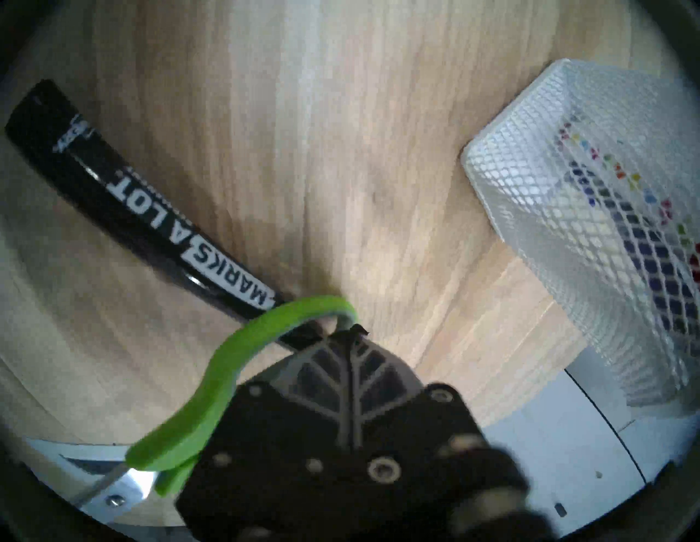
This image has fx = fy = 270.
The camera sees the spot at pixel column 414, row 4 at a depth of 2.6 inches.
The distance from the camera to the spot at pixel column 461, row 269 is 6.1 inches.
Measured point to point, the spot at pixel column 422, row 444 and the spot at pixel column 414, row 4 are 4.6 inches apart.
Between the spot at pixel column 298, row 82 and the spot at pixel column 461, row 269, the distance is 5.1 inches.
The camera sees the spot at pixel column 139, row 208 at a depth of 2.5 inches.
